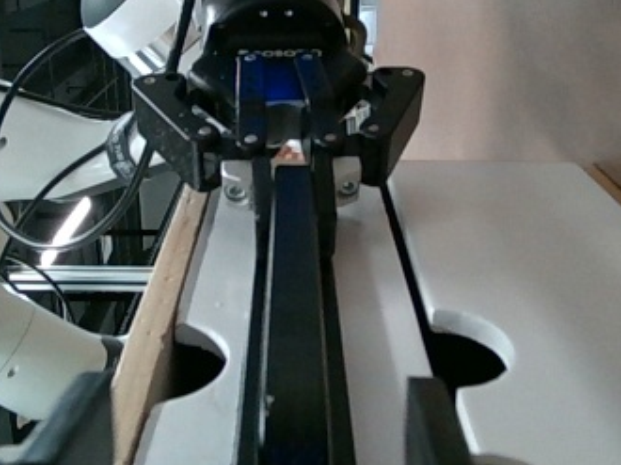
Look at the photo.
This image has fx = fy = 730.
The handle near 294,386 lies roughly 1.0 in from the fingertips.
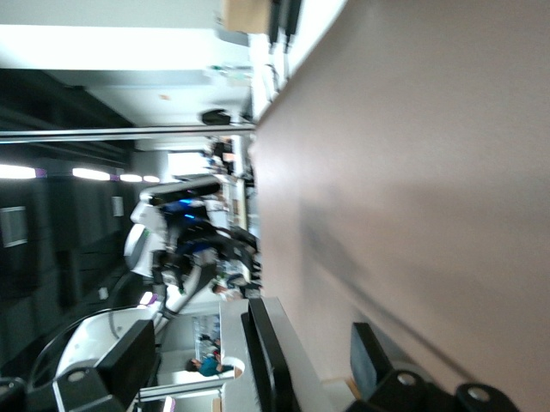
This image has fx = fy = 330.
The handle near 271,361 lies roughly 1.7 in from the fingertips.
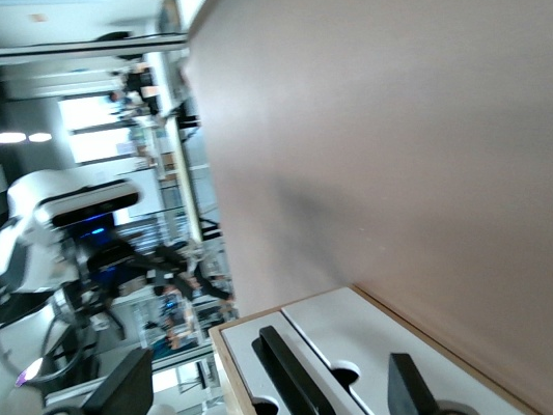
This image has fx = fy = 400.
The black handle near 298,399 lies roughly 7.5 in from the fingertips.
